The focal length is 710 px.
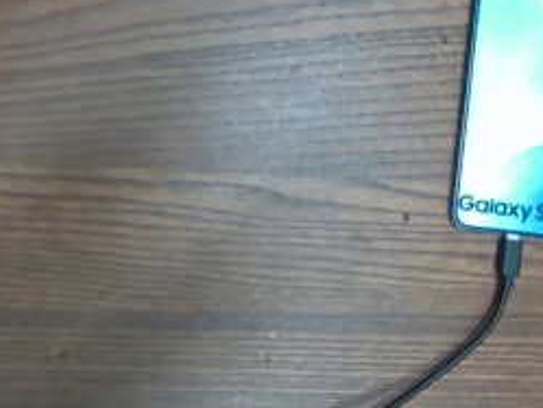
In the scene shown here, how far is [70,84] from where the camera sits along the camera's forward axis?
0.368m

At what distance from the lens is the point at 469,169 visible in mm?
388

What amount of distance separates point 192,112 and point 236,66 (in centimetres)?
3.4

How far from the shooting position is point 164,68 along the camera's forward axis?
37.3cm

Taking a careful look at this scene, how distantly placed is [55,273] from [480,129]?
0.240 m

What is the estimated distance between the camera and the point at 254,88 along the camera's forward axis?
1.244 ft

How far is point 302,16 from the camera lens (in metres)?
0.381

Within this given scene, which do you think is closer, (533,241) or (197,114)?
(197,114)

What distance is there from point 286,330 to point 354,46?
158 mm

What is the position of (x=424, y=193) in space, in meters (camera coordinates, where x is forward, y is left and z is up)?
(0.394, -0.085, 0.007)

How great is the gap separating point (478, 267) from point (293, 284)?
0.105 metres

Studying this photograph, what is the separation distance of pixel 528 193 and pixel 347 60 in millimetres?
125

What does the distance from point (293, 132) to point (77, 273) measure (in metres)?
0.135

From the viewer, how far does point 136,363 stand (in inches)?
14.92

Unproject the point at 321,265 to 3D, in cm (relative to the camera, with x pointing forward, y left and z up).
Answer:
(38.8, -2.7, -3.2)

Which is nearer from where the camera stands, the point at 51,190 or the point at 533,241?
the point at 51,190

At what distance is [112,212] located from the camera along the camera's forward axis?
0.373 metres

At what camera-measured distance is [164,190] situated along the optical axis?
0.376 metres

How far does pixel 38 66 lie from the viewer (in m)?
0.365

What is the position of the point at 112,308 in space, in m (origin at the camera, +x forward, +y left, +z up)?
(0.376, 0.082, -0.053)

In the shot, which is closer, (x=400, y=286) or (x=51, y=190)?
(x=51, y=190)
